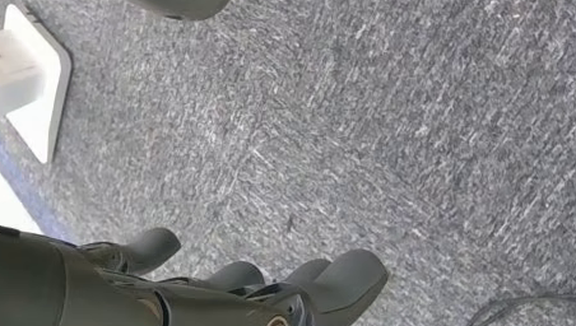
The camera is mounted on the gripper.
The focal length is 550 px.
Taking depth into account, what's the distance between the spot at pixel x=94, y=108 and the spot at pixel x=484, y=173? approx. 0.769 m
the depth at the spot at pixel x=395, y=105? approx. 0.676 m
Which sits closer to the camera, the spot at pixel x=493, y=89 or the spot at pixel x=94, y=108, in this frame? the spot at pixel x=493, y=89
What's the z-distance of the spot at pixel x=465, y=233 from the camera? approx. 0.661 m
